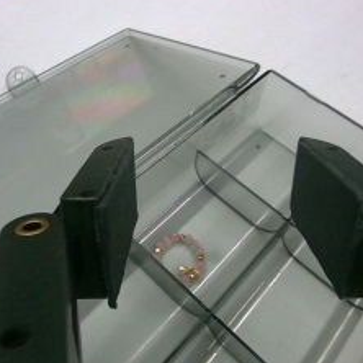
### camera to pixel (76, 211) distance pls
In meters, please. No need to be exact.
0.08 m

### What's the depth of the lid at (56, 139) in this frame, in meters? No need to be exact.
0.22 m

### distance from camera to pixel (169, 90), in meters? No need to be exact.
0.25 m

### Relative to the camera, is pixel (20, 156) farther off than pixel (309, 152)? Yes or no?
Yes

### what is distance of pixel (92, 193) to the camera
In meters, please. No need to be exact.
0.08 m

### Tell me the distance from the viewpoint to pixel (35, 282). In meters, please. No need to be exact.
0.06 m

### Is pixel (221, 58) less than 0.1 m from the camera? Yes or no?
No

